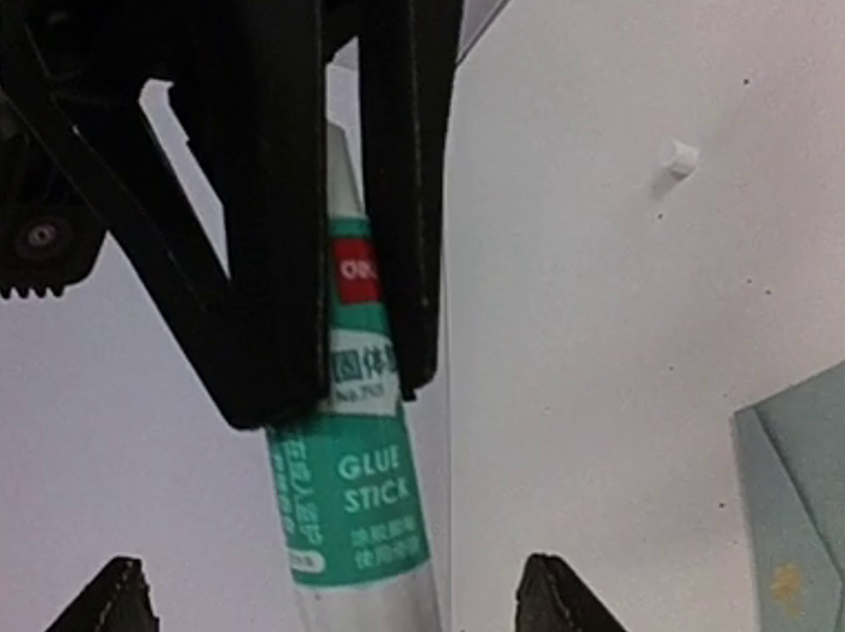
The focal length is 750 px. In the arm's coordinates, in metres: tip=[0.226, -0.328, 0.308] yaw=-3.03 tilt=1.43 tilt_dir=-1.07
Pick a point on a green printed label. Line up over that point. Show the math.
Green printed label: pixel (346, 474)
Going straight down, the gripper lands at: (339, 596)
Error right in the picture ≈ 0.015 m
Error up in the picture ≈ 0.012 m
Picture right, in the arm's axes = (cos(yaw), sin(yaw)) = (cos(-3.03), sin(-3.03)) = (-0.994, -0.111)
Picture up, in the arm's axes = (-sin(yaw), cos(yaw)) = (0.111, -0.994)
Move = error right × picture right + error up × picture up = 0.015 × (-0.994, -0.111) + 0.012 × (0.111, -0.994) = (-0.014, -0.014) m
Target = tip + move = (0.226, -0.328) + (-0.014, -0.014) = (0.212, -0.342) m
Distance to move = √((-0.014)² + (-0.014)²) = 0.01980 m
Already lined up (within 0.02 m)? 0.01980 < 0.02, so yes
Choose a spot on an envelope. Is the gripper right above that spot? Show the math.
Envelope: pixel (832, 485)
Going straight down, the gripper lands at: (339, 596)
Error right in the picture ≈ -0.112 m (measured parallel to the ground, though from here the point appears right of the landing spot)
Error up in the picture ≈ 0.074 m
Picture right, in the arm's axes = (cos(yaw), sin(yaw)) = (cos(-3.03), sin(-3.03)) = (-0.994, -0.111)
Picture up, in the arm's axes = (-sin(yaw), cos(yaw)) = (0.111, -0.994)
Move = error right × picture right + error up × picture up = -0.112 × (-0.994, -0.111) + 0.074 × (0.111, -0.994) = (0.120, -0.061) m
Target = tip + move = (0.226, -0.328) + (0.120, -0.061) = (0.346, -0.389) m
Distance to move = √(0.120² + (-0.061)²) = 0.135 m
Lined up (within 0.02 m)? 0.135 ≥ 0.02, so no
